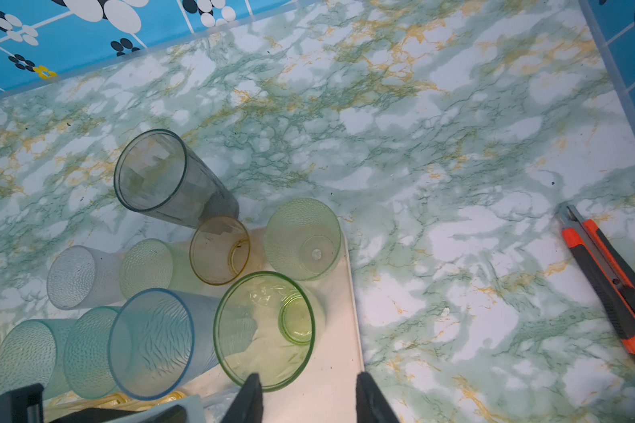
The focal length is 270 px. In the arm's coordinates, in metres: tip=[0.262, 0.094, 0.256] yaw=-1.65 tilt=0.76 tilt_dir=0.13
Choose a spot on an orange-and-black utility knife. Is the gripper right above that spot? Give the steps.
Orange-and-black utility knife: pixel (600, 259)
Spot straight below the gripper: (344, 335)
Offset right in the image: about 0.270 m
Offset up in the image: about 0.074 m
Image right, in the arm's axes = (cos(yaw), sin(yaw)) = (cos(-1.65), sin(-1.65)) = (-0.079, -0.997)
Image up, in the arm's axes = (-sin(yaw), cos(yaw)) = (0.997, -0.079)
Move = offset right * image right + offset up * image up = 0.270 * (-0.079, -0.997) + 0.074 * (0.997, -0.079) = (0.052, -0.275) m
Goal = tip + move = (0.262, 0.094) + (0.052, -0.275) = (0.314, -0.181) m
Distance to move = sqrt(0.052^2 + (-0.275)^2) = 0.280 m
Lined up (within 0.02 m)? 0.280 >= 0.02, so no
